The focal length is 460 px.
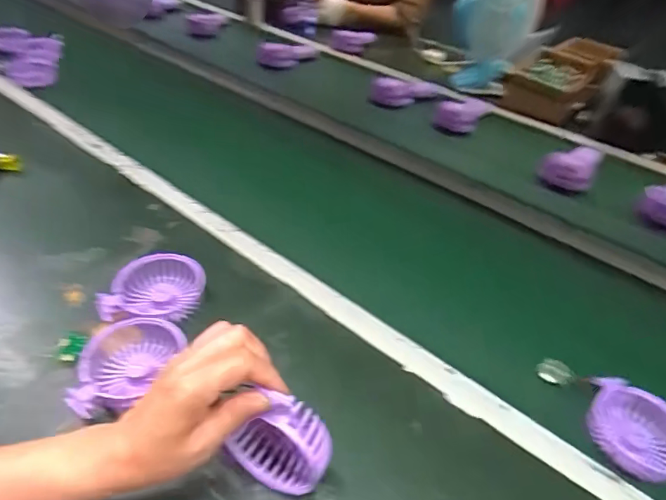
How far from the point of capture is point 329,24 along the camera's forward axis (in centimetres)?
159.4

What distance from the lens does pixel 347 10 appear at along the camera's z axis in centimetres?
154.2

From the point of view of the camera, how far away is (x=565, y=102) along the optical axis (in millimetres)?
1063

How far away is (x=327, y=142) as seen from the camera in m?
1.003

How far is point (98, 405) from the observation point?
40.0 centimetres

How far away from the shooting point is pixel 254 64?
1190 millimetres

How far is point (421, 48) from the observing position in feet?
4.503

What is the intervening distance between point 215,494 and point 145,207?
41.6cm

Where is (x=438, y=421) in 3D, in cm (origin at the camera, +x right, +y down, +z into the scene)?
(10.3, 16.8, 44.5)

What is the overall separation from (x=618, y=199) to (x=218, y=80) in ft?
3.027

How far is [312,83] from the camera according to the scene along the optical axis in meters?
1.216

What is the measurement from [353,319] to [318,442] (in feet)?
0.650

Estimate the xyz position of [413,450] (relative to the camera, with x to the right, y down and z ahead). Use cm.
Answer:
(7.6, 18.9, 43.0)

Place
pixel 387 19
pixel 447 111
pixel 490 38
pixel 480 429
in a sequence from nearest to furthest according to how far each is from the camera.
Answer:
pixel 480 429 → pixel 447 111 → pixel 490 38 → pixel 387 19

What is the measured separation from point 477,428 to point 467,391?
40mm

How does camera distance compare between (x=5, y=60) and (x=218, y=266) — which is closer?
(x=218, y=266)

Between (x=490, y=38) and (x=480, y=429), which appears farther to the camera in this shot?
(x=490, y=38)

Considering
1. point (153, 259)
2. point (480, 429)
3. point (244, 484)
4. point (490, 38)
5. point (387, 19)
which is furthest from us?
point (387, 19)

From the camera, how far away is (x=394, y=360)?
0.489 metres

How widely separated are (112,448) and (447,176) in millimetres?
684

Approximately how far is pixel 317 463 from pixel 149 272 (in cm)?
30.8

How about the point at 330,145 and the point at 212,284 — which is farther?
the point at 330,145

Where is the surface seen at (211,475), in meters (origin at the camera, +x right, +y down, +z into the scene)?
(-0.105, 0.194, 0.391)
